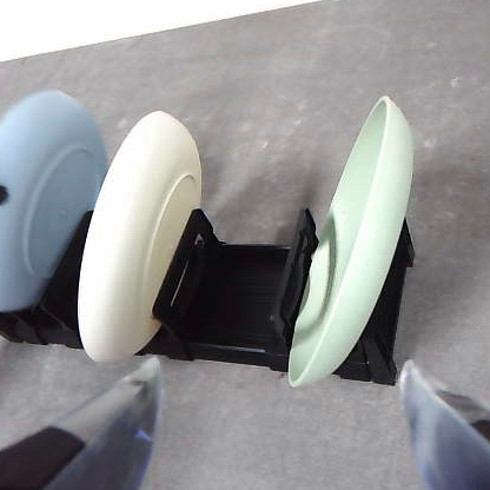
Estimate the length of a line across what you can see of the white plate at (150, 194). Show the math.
Real size ≈ 18.3 cm
Edge pixels: (97, 360), (176, 119)
Size in the image = √((176 − 97)² + (360 − 119)²) = 254 px
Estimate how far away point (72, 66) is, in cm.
84.1
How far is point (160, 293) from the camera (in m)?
0.413
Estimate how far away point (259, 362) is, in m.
0.434
